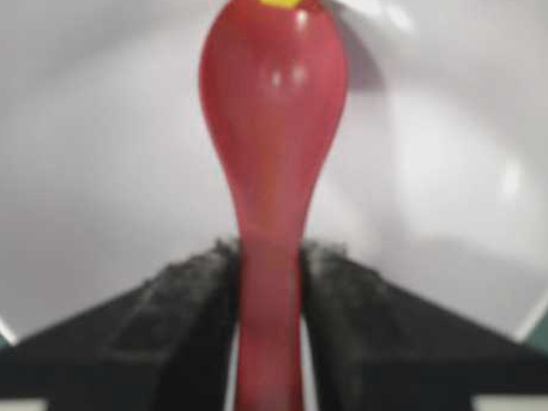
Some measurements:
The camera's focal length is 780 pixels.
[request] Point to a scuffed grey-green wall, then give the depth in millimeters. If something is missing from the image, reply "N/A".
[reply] N/A
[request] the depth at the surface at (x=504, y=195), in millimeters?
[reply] 176 mm
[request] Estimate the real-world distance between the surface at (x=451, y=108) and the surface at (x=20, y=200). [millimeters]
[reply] 111 mm
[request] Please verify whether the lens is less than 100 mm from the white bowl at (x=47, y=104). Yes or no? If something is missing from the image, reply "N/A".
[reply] No
